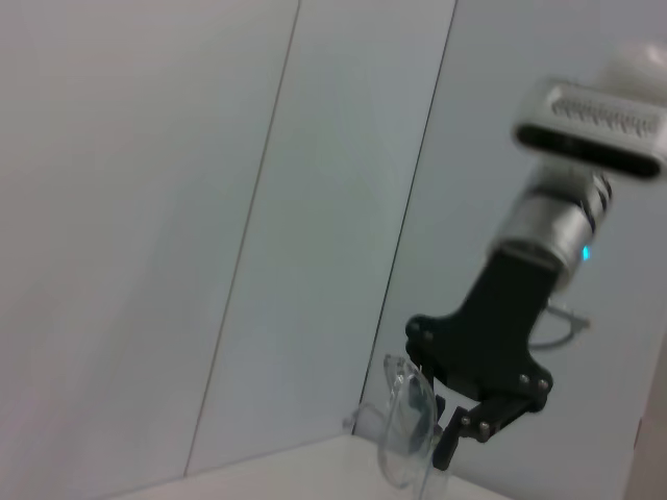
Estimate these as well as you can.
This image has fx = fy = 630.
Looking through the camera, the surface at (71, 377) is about 51cm away.
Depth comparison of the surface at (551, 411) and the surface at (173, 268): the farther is the surface at (551, 411).
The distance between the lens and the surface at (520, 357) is 40cm.
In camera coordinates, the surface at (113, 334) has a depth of 54cm.
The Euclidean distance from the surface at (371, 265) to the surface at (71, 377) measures 53cm.
